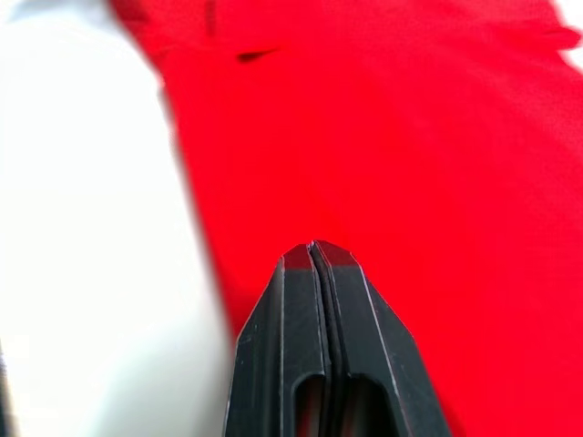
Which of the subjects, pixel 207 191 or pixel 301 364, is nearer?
pixel 301 364

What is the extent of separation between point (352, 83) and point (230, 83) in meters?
0.067

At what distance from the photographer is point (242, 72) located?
19.6cm

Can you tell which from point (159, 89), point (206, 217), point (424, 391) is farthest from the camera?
point (159, 89)

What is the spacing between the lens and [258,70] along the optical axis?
198mm

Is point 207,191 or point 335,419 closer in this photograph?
point 335,419

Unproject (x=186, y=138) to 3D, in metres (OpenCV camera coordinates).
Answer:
(-0.048, -0.036, 0.162)

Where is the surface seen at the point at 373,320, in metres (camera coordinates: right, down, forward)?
(0.015, 0.018, 0.063)

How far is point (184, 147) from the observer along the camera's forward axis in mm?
160

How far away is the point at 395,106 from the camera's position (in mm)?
187

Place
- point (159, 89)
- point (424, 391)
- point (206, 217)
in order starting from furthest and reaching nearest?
point (159, 89) → point (206, 217) → point (424, 391)

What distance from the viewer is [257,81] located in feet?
0.633

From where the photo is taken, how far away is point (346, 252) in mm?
83

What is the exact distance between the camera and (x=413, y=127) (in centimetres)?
17.8

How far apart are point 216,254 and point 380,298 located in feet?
0.248

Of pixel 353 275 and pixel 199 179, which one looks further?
pixel 199 179

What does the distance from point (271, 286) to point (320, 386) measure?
0.071 ft

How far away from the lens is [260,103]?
0.182 meters

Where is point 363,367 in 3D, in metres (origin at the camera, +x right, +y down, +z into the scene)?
(0.011, 0.024, 0.056)

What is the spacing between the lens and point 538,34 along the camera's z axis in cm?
25.5

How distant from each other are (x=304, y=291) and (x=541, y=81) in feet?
0.789

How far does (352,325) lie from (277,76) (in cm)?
16.8
